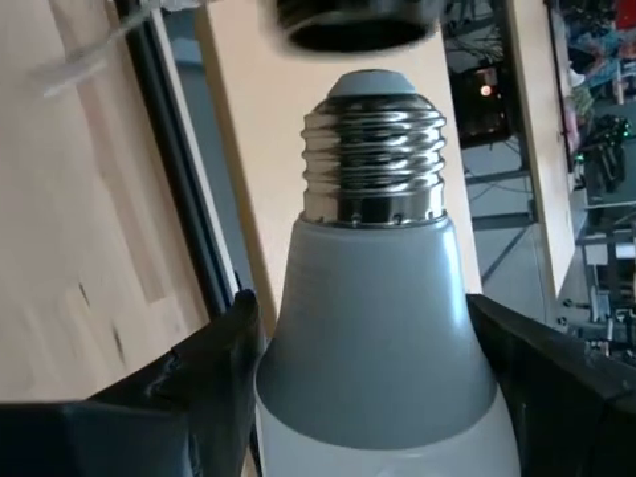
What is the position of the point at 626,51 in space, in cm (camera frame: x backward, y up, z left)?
(-308.8, 137.4, -225.4)

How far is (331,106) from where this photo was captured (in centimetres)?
8.5

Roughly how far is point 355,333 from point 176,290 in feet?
1.108

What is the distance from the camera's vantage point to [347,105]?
0.083m

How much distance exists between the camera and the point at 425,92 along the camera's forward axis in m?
0.898

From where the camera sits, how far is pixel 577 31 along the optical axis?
279.3 cm

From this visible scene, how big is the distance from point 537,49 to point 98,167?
2327mm

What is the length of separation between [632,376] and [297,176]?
50.8 centimetres

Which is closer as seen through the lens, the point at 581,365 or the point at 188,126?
the point at 581,365

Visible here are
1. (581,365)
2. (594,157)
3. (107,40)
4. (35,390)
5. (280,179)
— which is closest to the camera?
(581,365)

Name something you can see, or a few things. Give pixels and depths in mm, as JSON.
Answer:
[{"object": "lightbulb", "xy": [375, 330], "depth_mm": 80}]

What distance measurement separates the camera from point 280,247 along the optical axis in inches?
20.46

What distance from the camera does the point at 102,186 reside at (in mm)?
345

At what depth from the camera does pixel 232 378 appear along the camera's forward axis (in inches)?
3.00

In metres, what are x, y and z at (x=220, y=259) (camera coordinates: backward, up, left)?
(-0.416, -0.020, 0.093)

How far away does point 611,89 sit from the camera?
314.1 centimetres

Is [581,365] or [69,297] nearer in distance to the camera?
[581,365]

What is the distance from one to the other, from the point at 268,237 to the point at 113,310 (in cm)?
20.1
